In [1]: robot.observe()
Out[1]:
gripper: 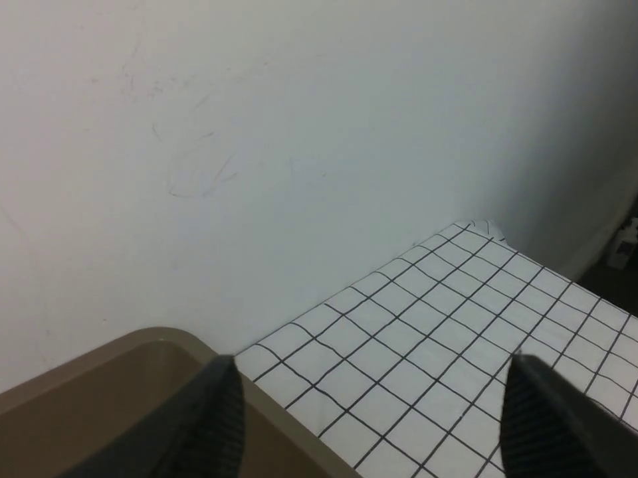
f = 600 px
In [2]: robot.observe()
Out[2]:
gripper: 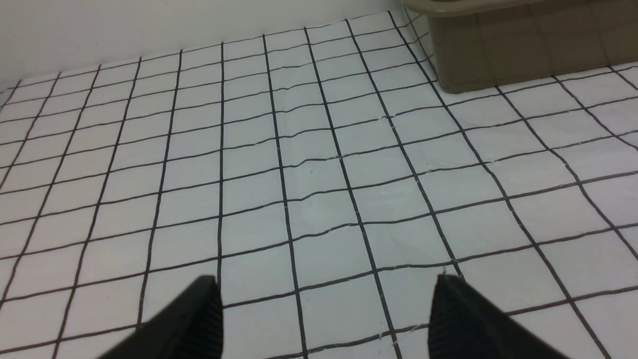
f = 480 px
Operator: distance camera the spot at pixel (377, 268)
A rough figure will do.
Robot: 291 mm.
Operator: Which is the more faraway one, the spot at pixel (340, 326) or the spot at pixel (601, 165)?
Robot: The spot at pixel (601, 165).
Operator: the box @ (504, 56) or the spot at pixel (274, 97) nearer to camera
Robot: The box @ (504, 56).
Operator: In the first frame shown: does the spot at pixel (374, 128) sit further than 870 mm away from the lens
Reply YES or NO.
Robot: NO.
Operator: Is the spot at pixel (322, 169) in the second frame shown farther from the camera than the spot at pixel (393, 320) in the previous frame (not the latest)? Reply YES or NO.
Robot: NO.
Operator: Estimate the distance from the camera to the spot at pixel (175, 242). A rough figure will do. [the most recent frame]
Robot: 332 mm.
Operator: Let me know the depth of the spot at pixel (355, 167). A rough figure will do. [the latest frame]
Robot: 366 mm.
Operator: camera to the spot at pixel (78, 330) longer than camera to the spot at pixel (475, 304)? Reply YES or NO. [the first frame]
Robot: NO.
